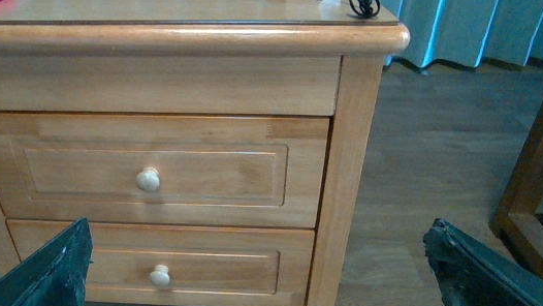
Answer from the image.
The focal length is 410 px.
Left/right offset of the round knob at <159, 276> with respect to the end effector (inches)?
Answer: 3.2 inches to the left.
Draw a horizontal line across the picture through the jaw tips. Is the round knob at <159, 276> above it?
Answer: No.
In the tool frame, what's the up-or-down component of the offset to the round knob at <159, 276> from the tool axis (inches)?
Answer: 13.2 inches down.
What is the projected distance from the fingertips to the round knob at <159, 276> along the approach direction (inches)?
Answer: Approximately 10.9 inches.
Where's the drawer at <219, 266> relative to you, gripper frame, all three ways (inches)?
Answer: 0.3 inches to the left, 12.9 inches down, 11.3 inches forward.
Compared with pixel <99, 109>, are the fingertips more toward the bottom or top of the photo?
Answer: Bottom.
